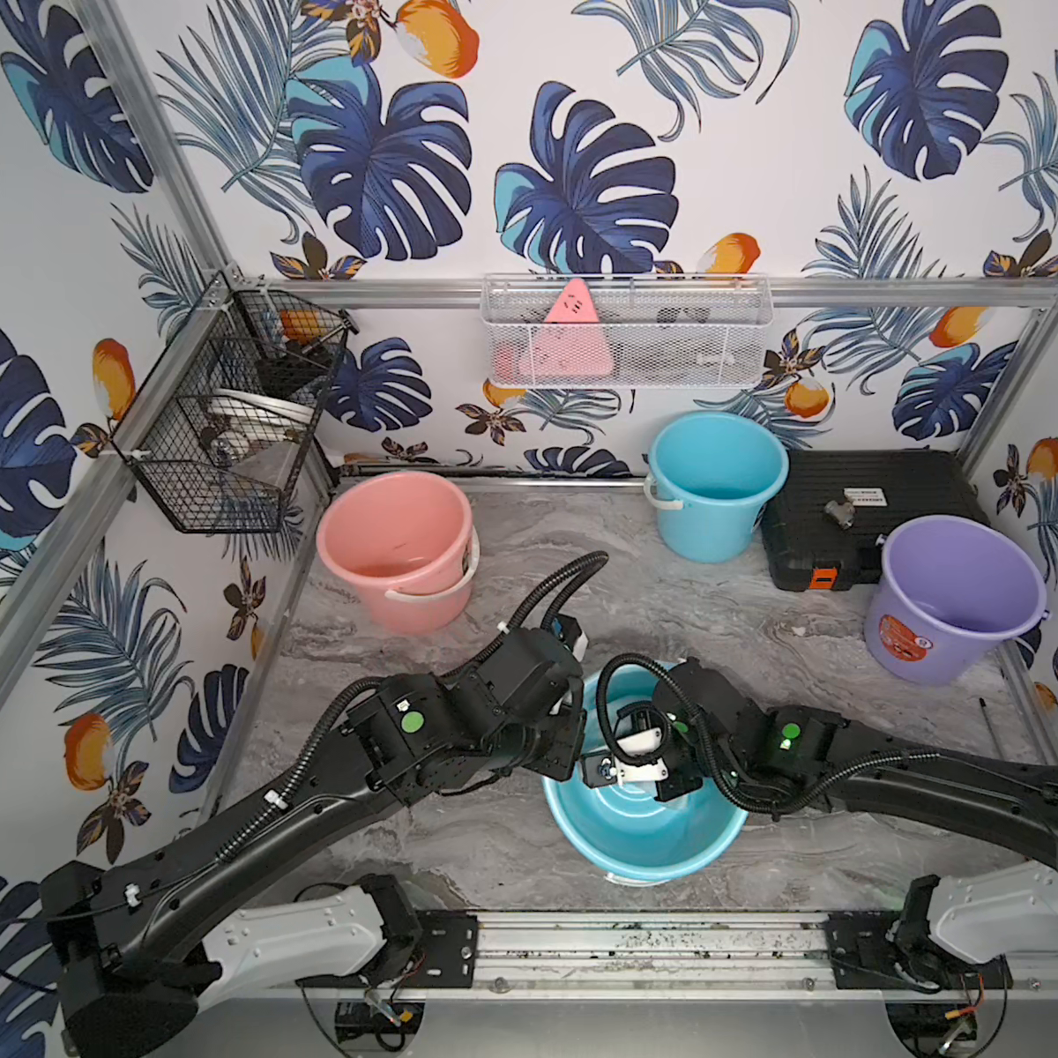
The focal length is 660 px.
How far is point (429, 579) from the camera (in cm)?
88.7
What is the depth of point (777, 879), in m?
0.815
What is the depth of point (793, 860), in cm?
82.9
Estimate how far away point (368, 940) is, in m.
0.621
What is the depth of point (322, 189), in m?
0.852
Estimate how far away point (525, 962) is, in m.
0.762
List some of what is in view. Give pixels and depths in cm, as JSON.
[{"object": "purple plastic bucket", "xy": [949, 590], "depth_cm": 88.2}, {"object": "silver metal pipe fitting", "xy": [844, 513], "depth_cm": 107.7}, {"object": "pink triangle item", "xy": [571, 335], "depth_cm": 93.9}, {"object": "aluminium base rail", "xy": [520, 955], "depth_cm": 77.0}, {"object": "black wire basket", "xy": [222, 435], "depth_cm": 84.6}, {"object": "black tool case orange latches", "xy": [824, 525], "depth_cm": 108.2}]
